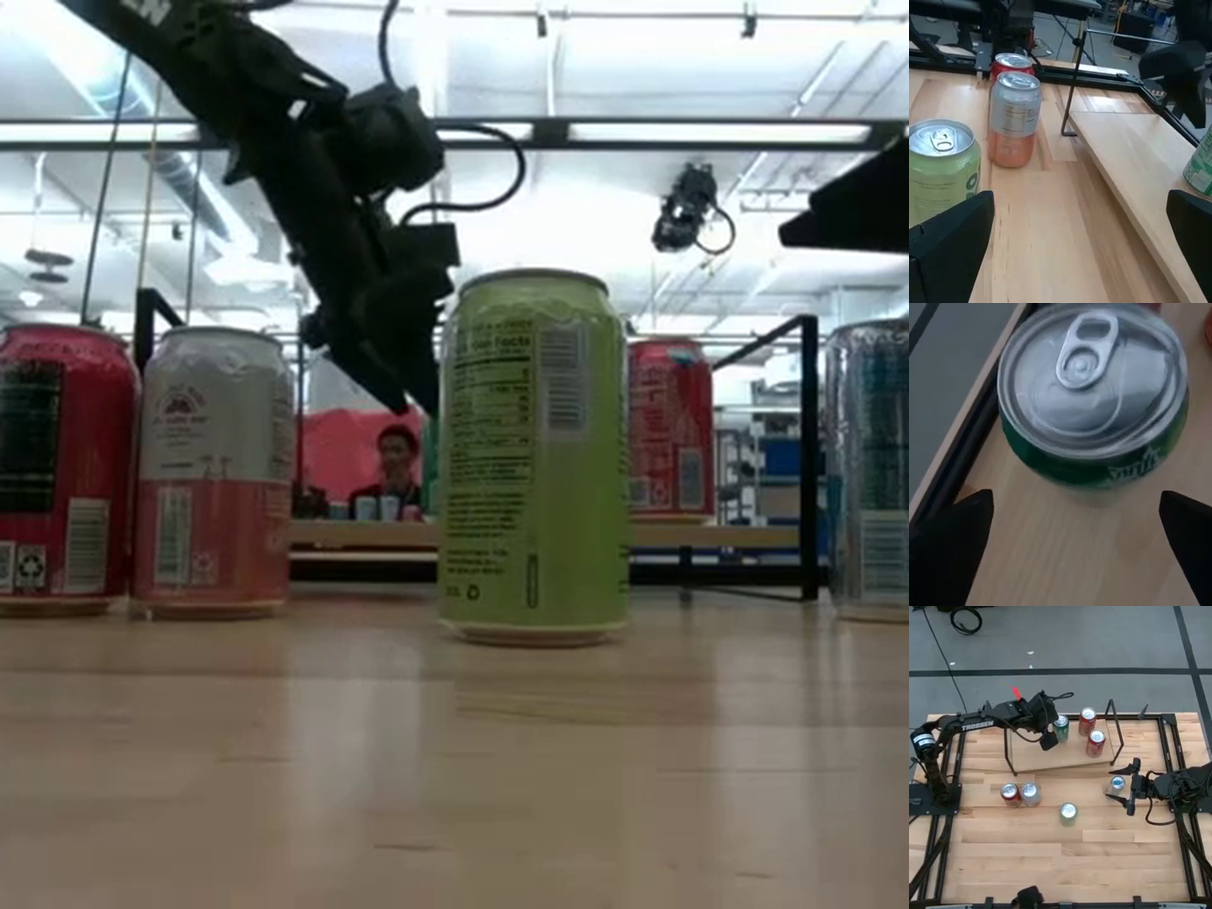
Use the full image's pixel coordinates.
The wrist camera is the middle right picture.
the green can near 1091,395 camera distance (millimetres)	73
Vertical direction from the gripper's centerline to the green can near 1091,395 in wrist view	up
